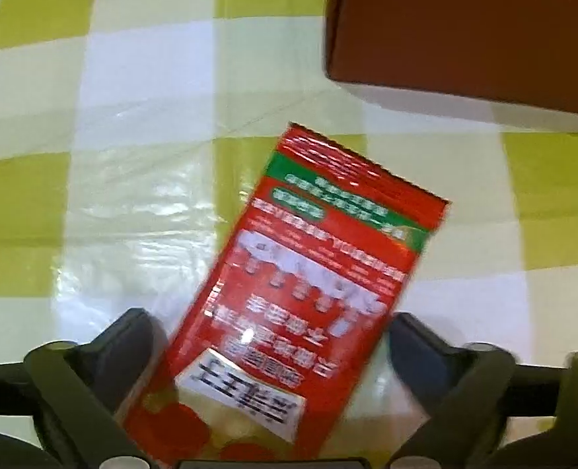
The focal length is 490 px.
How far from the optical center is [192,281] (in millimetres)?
160

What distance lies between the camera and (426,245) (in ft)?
0.545

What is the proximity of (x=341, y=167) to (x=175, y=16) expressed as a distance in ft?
0.317

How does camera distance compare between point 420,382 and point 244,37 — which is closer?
point 420,382

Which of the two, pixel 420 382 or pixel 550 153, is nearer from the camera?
pixel 420 382

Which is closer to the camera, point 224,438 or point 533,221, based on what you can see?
point 224,438

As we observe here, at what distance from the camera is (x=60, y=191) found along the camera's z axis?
0.547 feet

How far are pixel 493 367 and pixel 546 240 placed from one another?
9.3 cm

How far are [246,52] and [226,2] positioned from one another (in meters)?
0.029

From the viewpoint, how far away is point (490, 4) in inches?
5.05

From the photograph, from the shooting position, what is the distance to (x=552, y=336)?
0.159 m

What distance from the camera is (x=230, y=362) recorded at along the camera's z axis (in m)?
0.146

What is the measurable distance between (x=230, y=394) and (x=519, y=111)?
15.2 cm

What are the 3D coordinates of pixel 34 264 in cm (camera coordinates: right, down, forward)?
(-9.0, 1.1, 16.0)

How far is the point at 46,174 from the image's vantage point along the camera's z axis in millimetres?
168

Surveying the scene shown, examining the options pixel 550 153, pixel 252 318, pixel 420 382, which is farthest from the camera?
pixel 550 153

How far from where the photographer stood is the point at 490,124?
0.179m

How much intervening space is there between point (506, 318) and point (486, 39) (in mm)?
95

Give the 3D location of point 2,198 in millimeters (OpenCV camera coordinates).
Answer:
(-109, -13, 165)

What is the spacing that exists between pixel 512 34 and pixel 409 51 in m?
0.036

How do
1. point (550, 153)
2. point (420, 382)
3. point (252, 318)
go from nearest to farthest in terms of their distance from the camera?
point (420, 382) < point (252, 318) < point (550, 153)

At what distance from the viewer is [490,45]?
0.147 meters

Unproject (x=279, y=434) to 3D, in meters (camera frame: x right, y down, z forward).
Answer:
(-0.003, 0.062, 0.144)
